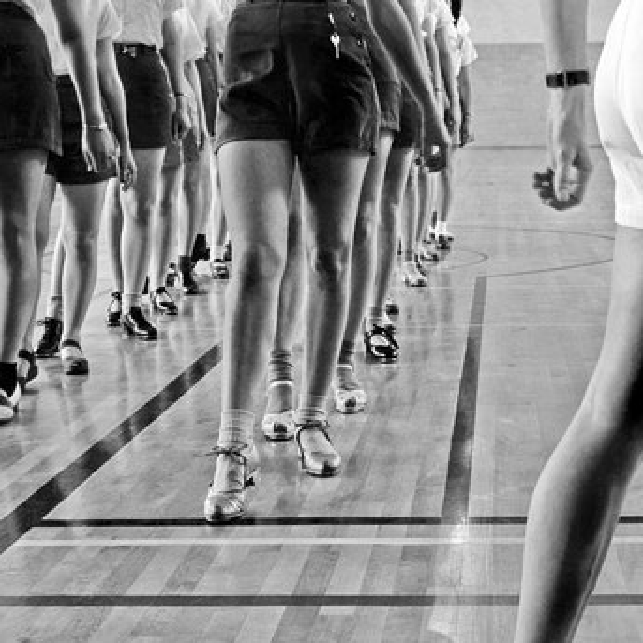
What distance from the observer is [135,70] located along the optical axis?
594 cm

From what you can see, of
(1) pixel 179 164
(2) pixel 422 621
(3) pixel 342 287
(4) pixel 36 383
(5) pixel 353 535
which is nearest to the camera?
(2) pixel 422 621

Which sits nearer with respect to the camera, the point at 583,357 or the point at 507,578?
the point at 507,578

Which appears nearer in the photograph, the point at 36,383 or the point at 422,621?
the point at 422,621

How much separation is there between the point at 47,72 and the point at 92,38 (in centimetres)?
36

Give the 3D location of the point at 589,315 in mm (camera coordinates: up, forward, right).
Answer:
(23, 5794, 1103)

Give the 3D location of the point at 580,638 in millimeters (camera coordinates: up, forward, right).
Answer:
(-502, 2236, 410)

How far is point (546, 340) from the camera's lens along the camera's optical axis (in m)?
5.20

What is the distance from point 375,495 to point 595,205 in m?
9.40

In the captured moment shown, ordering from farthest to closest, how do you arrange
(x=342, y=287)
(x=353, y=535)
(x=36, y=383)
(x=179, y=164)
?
(x=179, y=164) → (x=36, y=383) → (x=342, y=287) → (x=353, y=535)

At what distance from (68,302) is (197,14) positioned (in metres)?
2.85

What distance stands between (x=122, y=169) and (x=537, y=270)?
3.21m

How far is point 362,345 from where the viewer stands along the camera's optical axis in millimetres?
5139

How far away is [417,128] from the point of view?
420 centimetres

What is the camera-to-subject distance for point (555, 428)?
12.4 feet

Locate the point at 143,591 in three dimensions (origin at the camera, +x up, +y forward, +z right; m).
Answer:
(-0.48, 2.56, -0.32)

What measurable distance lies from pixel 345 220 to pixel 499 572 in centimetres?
108

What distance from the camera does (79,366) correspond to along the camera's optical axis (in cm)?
480

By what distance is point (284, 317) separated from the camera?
3.95m

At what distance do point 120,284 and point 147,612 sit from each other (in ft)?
11.7

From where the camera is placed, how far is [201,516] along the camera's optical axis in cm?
304

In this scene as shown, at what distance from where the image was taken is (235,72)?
3.19 m

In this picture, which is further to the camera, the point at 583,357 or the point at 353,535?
the point at 583,357
